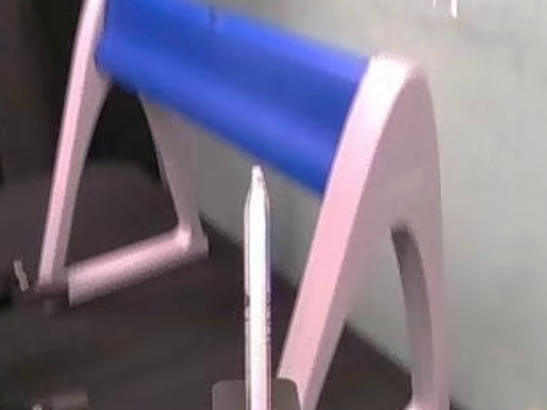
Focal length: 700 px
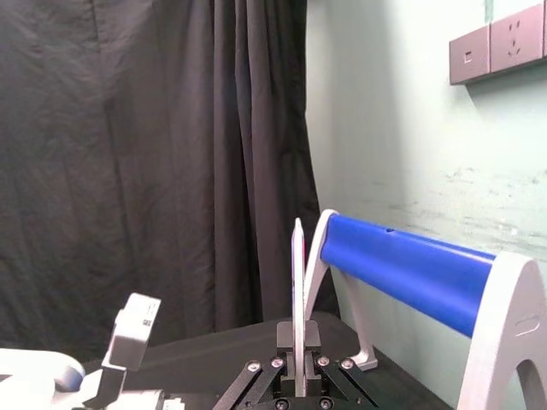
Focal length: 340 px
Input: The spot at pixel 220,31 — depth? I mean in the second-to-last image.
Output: 392 millimetres
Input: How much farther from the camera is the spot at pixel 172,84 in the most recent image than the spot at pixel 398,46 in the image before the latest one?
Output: 296 millimetres
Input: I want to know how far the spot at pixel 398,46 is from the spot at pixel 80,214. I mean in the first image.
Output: 400 millimetres
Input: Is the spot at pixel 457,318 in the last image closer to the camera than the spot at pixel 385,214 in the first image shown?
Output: Yes
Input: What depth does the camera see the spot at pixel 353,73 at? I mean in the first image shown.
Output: 321 millimetres
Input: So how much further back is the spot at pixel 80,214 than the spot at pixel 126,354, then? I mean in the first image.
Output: 178 millimetres
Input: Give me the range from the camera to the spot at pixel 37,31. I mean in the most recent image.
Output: 1046 millimetres
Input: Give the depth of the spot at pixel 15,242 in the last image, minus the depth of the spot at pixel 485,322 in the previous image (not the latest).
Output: 290 millimetres
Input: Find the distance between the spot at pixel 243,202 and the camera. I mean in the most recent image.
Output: 1014 millimetres
